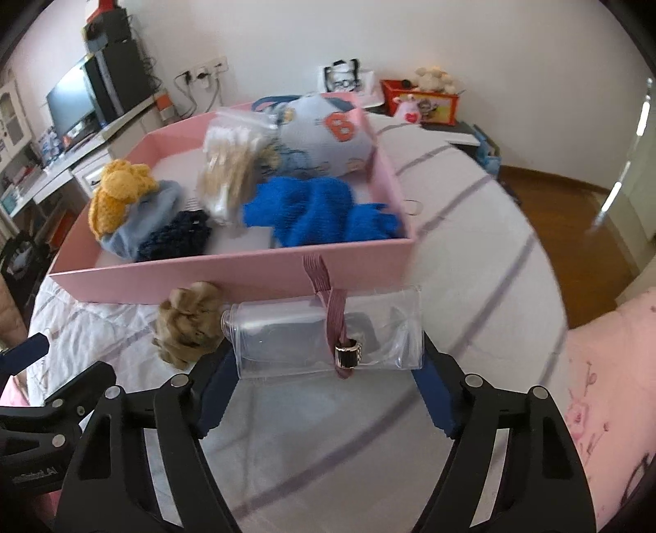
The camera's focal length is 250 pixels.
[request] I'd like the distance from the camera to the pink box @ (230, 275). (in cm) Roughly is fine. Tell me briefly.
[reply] I'd estimate 13 cm.
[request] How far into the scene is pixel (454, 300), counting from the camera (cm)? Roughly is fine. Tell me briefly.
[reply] Roughly 14 cm.
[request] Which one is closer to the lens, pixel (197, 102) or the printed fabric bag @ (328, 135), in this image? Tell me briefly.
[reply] The printed fabric bag @ (328, 135) sits closer.
